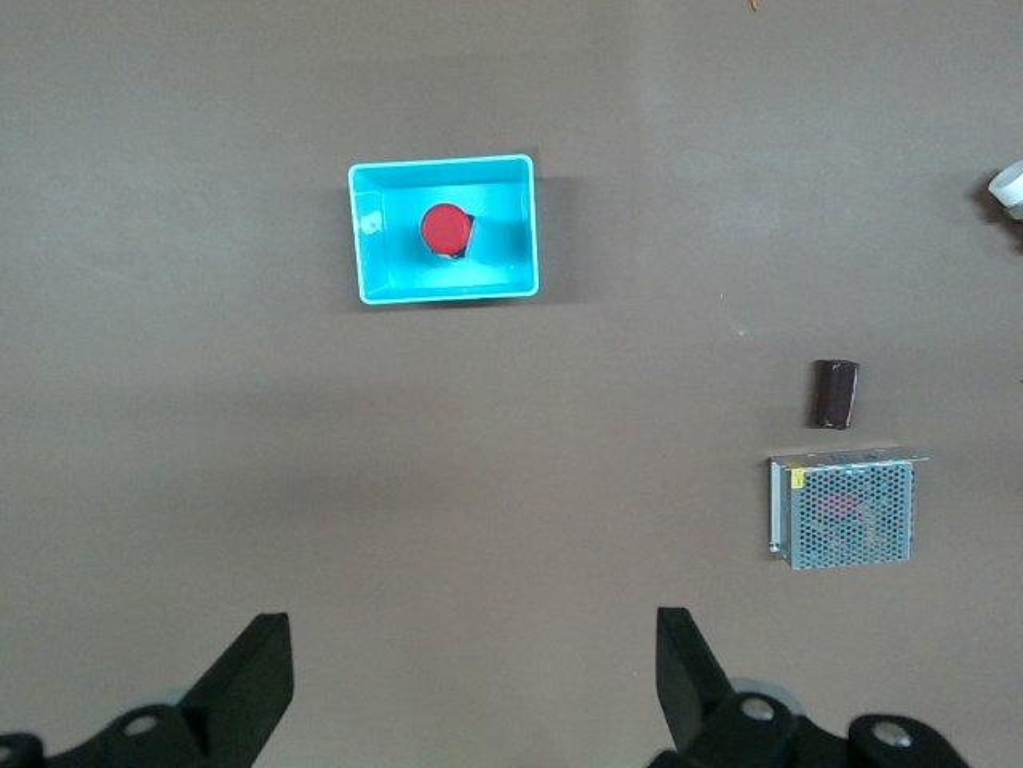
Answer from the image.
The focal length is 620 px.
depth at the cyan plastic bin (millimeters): 562
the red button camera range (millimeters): 479
